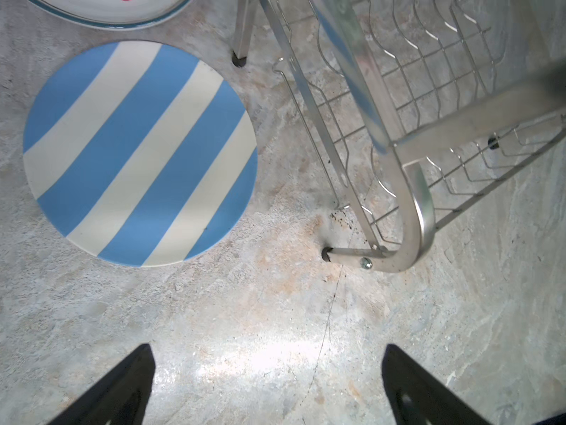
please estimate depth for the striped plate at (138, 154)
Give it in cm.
Around 22.4 centimetres

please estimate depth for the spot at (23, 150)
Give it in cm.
Around 18.9 centimetres

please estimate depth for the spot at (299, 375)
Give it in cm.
Around 25.5 centimetres

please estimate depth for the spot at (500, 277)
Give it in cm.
Around 35.9 centimetres

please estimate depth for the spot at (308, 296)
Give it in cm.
Around 26.7 centimetres

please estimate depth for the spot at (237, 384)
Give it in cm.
Around 23.5 centimetres

